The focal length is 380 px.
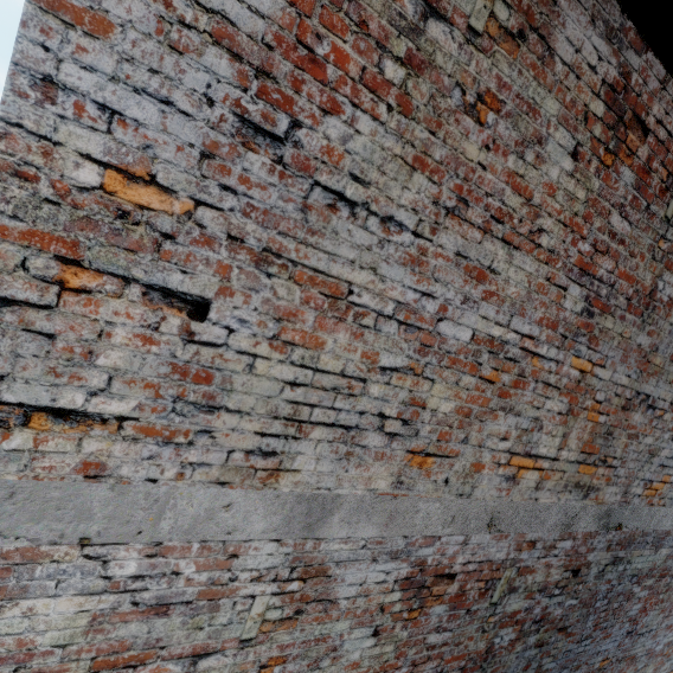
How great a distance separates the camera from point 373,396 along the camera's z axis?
2163 mm

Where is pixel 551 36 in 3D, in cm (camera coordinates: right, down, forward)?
(116, -162, 199)

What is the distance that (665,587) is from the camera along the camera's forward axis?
520cm

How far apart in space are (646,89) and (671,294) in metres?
1.72

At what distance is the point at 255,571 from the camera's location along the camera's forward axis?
85.0 inches

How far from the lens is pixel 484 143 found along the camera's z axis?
2.00m

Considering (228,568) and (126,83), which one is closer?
(126,83)

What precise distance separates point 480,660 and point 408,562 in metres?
1.83

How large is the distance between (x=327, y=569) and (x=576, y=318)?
2431 millimetres

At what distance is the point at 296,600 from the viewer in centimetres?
235

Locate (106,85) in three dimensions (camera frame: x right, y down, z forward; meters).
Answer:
(-0.79, -0.86, 1.30)

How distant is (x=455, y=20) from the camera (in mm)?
1743

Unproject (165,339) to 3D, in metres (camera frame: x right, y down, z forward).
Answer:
(-0.72, 0.01, 1.61)

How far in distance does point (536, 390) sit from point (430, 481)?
104cm

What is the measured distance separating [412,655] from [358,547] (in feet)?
4.60

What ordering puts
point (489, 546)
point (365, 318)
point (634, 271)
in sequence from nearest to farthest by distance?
point (365, 318) < point (634, 271) < point (489, 546)

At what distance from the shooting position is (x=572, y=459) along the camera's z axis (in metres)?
3.26

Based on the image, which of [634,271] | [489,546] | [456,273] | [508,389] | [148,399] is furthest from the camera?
[489,546]

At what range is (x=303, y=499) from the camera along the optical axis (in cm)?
216

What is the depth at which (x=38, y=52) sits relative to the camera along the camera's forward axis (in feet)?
3.96

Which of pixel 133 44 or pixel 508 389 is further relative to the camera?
pixel 508 389

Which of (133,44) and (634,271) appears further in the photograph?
(634,271)

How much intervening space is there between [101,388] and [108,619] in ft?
3.91
